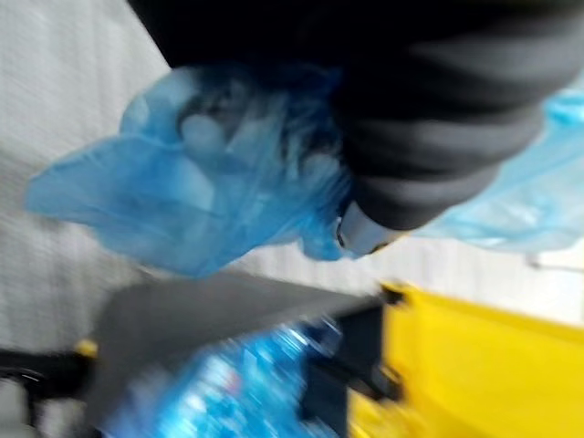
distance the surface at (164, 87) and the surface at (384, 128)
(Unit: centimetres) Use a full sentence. In the real scene, the surface at (164, 87) and the surface at (384, 128) are separated by 6.7 cm, point to point.
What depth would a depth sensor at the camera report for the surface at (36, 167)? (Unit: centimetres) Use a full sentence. As far as I can tell, the surface at (36, 167) is 43.3 cm from the camera.
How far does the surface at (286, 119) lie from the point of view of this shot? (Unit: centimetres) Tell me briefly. The camera depth at the surface at (286, 119) is 7.9 cm.
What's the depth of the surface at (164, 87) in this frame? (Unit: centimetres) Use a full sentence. The camera's distance to the surface at (164, 87) comes out to 8.3 cm.
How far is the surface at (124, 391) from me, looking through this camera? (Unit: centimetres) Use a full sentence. The camera sees the surface at (124, 391) at a depth of 16.7 cm.
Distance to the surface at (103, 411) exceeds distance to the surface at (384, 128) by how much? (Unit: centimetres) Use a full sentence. Along the viewing axis, the surface at (103, 411) lies beyond the surface at (384, 128) by 12.1 cm.
